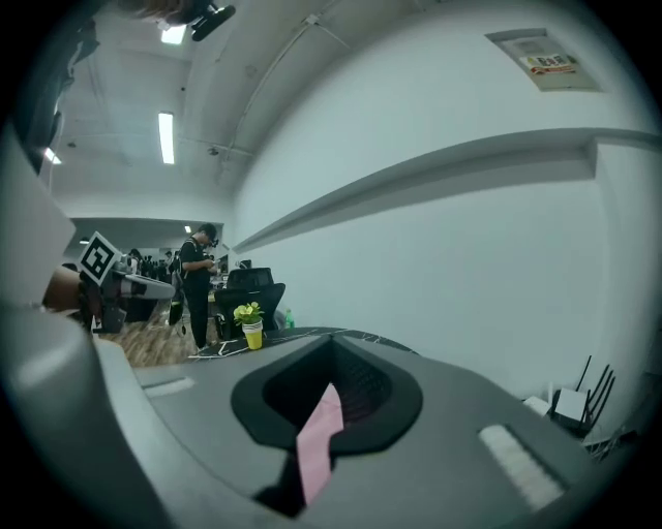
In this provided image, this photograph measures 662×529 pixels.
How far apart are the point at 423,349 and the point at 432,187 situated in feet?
2.701

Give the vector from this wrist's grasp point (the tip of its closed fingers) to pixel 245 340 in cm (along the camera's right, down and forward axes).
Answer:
(-36.8, 28.5, 45.6)

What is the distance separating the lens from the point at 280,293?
1.211m

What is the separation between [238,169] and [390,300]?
12.260 feet

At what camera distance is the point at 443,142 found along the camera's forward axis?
1.536 feet

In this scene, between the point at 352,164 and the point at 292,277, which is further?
the point at 292,277

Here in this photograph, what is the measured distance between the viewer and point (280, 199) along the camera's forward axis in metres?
1.444

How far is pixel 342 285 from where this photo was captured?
1074mm

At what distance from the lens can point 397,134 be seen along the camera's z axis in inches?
23.80

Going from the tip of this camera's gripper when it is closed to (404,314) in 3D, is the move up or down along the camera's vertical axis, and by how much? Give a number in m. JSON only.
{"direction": "down", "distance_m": 0.236}

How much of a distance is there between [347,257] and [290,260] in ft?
2.521

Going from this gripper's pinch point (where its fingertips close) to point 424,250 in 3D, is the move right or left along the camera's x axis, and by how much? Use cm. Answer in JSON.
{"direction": "right", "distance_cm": 44.2}

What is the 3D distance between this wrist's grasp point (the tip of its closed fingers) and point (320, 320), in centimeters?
124.9

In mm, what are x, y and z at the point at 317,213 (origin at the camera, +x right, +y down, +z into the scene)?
(-149, -393, 1269)

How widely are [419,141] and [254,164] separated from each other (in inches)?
101.38

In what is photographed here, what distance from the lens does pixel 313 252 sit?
1.301 metres

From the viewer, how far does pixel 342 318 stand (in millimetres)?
1078

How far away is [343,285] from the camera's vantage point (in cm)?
107.0

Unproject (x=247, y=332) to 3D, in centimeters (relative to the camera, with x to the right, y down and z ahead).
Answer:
(-31.2, 25.8, 48.8)

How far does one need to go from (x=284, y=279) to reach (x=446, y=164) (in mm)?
1681

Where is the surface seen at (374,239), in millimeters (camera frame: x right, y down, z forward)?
(235, -124, 895)

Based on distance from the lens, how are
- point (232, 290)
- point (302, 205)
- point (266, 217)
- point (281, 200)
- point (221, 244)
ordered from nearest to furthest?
point (232, 290)
point (302, 205)
point (281, 200)
point (266, 217)
point (221, 244)

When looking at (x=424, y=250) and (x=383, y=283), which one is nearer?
(x=424, y=250)

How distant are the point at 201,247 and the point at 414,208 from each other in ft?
6.785

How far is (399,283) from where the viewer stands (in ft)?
2.591

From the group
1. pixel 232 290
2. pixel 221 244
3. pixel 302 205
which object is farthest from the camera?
pixel 221 244

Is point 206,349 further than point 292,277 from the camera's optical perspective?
No
